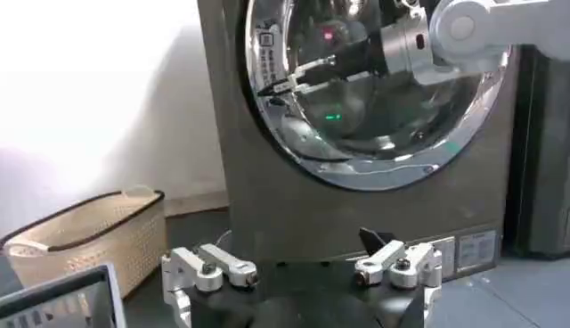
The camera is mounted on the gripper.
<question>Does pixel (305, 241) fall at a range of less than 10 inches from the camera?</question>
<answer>No.</answer>
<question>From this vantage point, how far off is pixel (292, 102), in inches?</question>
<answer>21.0</answer>
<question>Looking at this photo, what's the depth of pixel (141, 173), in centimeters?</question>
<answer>137.6</answer>
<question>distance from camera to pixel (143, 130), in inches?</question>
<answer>53.0</answer>
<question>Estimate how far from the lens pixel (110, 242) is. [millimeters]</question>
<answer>726</answer>
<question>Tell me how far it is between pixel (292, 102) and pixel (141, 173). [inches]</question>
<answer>43.3</answer>
